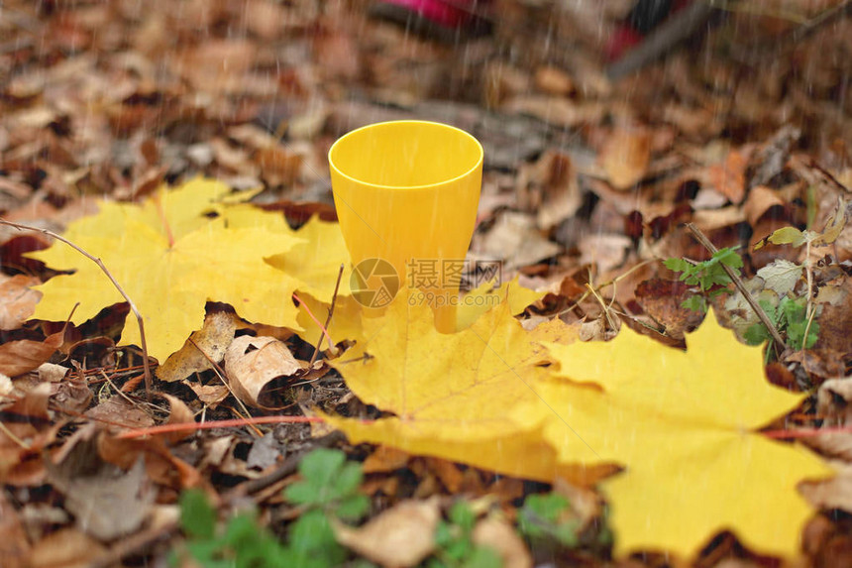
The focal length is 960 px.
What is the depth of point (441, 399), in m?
0.415
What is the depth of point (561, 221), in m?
0.654
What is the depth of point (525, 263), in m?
0.617
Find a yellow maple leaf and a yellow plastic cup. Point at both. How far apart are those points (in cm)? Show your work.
Yellow maple leaf: at (684, 439), depth ≈ 38.4 cm
Yellow plastic cup: at (409, 205), depth ≈ 44.8 cm
Offset across the image ≈ 14.8 cm
Depth offset = 44.8 - 38.4 = 6.4 cm
Total distance = sqrt(offset across the image^2 + depth offset^2) = sqrt(14.8^2 + 6.4^2) = 16.1 cm
